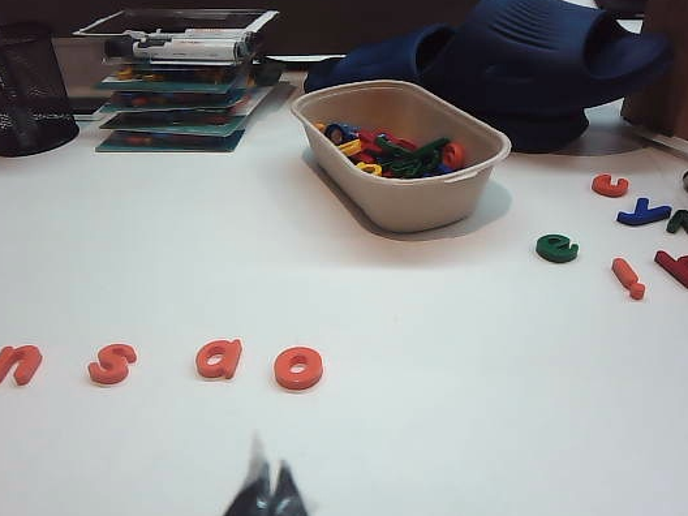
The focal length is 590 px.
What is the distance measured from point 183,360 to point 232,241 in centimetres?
11.5

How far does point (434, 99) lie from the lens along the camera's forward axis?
475 millimetres

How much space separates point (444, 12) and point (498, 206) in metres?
0.313

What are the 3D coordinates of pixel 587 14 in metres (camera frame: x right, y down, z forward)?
(0.191, -0.191, 0.471)

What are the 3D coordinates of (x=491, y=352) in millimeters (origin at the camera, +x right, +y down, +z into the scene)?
(76, 48, 307)

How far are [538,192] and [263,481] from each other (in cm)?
39.4

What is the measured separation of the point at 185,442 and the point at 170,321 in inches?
3.50

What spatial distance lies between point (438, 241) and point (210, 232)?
6.25 inches

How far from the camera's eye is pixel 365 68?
544mm

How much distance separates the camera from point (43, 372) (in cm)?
30.8

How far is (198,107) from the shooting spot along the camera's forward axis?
0.543 meters

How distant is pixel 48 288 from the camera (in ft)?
1.208

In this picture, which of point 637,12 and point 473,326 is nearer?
point 473,326

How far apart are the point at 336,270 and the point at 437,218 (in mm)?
78

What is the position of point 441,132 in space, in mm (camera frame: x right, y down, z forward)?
(77, -100, 471)

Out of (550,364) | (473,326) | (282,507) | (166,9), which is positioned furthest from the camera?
(166,9)

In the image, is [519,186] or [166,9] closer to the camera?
[519,186]

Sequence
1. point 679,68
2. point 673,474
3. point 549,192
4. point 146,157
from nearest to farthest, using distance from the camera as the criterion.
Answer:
1. point 673,474
2. point 549,192
3. point 679,68
4. point 146,157

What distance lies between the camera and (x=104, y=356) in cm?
30.7

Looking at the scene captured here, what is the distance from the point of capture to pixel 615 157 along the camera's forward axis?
0.487 m

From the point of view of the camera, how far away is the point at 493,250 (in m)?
0.384

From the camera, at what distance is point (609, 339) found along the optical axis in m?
0.312

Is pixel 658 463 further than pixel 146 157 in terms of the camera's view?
No
